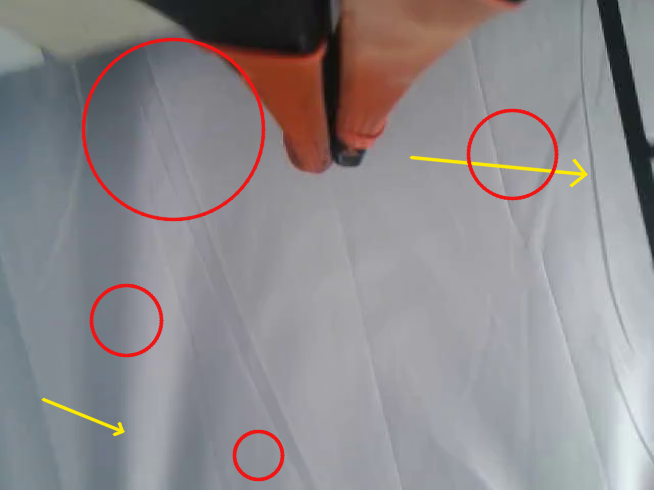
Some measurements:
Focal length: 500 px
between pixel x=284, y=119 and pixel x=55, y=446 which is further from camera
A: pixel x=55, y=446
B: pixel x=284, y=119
A: pixel x=55, y=446
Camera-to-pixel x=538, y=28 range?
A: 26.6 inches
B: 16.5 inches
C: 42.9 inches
A: 26.6 inches
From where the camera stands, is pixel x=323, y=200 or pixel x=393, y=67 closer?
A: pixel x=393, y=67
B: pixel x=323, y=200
A: pixel x=393, y=67
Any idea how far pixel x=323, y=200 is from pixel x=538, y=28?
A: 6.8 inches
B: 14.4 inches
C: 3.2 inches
B: 14.4 inches
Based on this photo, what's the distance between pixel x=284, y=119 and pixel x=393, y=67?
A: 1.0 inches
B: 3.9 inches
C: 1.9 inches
A: 1.0 inches
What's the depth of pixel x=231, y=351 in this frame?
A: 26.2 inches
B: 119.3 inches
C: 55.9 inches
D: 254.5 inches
A: 26.2 inches
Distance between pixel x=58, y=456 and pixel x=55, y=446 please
0.5 inches.
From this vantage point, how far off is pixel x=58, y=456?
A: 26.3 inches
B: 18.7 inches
A: 26.3 inches
